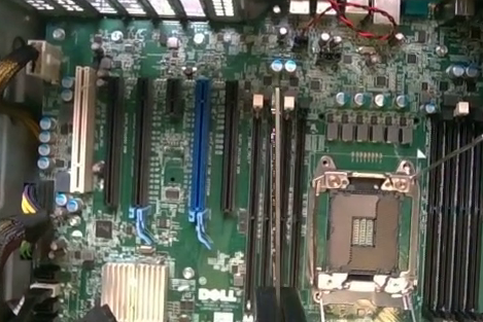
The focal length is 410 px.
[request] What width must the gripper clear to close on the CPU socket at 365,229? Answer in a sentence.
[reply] The CPU socket at 365,229 is roughly 7.7 cm across.
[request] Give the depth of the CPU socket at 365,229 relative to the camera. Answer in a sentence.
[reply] The CPU socket at 365,229 appears at a camera distance of 28.3 cm.
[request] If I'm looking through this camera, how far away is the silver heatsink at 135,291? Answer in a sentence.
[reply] In camera coordinates, the silver heatsink at 135,291 has a depth of 27.9 cm.
